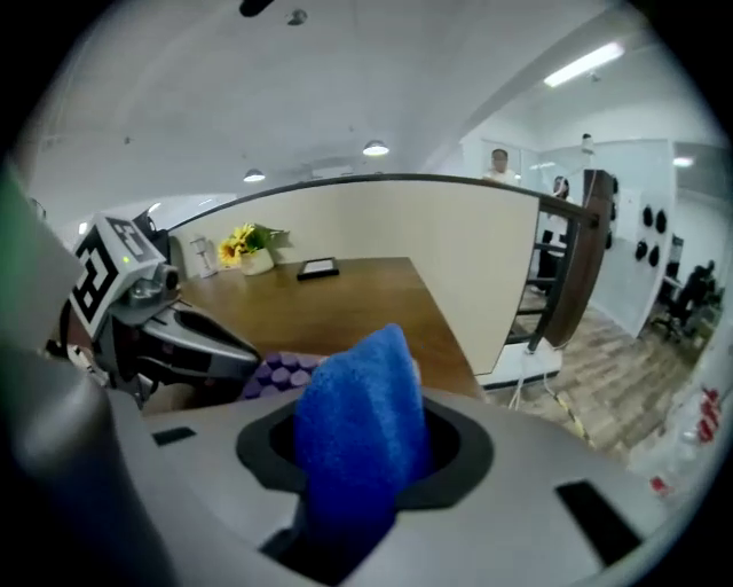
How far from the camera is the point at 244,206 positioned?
54.0cm

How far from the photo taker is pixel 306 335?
0.235 metres

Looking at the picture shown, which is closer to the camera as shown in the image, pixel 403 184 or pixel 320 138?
pixel 403 184

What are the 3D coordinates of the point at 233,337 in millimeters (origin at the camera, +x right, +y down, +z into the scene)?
(-135, 41, 145)

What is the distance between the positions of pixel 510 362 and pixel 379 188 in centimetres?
116.9

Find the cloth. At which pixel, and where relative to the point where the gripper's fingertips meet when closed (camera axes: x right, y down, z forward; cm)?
(355, 424), offset (0.1, 0.3, -4.1)

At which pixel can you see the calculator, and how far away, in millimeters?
(282,370), 144 millimeters

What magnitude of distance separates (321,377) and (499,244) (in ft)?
2.362

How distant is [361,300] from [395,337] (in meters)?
0.218

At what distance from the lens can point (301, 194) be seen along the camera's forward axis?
51.8 cm

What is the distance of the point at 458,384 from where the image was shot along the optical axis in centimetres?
14.9

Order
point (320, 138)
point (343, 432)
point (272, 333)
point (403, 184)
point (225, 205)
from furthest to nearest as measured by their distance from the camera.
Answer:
point (320, 138) → point (225, 205) → point (403, 184) → point (272, 333) → point (343, 432)

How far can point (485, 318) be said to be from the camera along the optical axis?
2.171 feet

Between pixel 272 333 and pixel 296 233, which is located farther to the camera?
pixel 296 233

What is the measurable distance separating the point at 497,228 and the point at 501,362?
805 millimetres

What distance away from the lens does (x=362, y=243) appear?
578 mm

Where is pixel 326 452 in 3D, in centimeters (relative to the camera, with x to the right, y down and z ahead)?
(-1.8, 6.9, 6.1)

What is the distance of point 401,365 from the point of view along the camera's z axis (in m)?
0.088

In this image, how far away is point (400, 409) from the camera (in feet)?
0.235
